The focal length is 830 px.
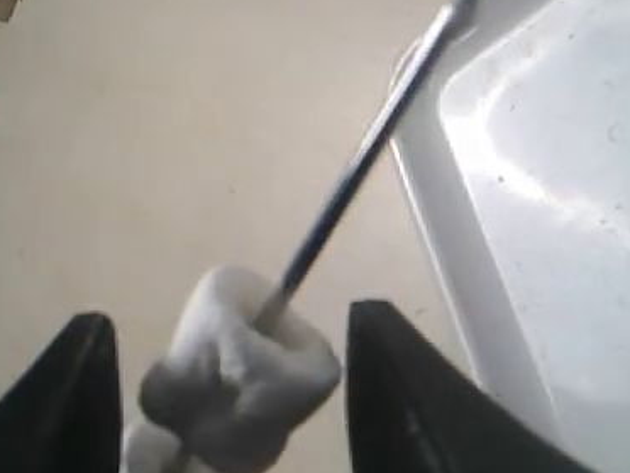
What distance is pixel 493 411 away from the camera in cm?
9.2

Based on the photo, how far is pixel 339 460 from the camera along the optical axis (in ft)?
1.11

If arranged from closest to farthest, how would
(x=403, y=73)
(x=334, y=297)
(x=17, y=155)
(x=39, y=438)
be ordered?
(x=39, y=438) < (x=403, y=73) < (x=334, y=297) < (x=17, y=155)

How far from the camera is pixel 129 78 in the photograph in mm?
502

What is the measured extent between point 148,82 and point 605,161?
0.30m

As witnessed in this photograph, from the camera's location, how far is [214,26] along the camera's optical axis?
0.43 meters

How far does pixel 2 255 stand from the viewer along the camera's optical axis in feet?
2.11

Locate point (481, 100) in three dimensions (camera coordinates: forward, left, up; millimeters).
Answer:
(294, -58, 47)

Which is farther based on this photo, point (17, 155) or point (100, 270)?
point (17, 155)

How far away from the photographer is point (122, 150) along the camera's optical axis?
502mm

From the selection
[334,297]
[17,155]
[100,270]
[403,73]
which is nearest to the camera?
[403,73]

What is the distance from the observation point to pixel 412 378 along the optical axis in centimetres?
9.7

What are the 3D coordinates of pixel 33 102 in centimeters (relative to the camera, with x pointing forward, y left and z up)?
(62.4, 21.9, 10.3)

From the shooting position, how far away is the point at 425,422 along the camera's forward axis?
3.48 inches

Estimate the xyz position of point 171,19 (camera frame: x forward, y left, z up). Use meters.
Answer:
(0.468, 0.082, 0.125)

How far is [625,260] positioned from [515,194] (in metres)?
0.04

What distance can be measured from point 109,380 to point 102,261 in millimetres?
412

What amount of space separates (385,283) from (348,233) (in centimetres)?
2.9

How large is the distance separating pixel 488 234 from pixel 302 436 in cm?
12.3

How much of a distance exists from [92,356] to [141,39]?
424 mm

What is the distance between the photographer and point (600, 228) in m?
0.26

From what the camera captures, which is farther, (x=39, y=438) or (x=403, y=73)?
(x=403, y=73)

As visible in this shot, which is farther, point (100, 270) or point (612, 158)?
point (100, 270)
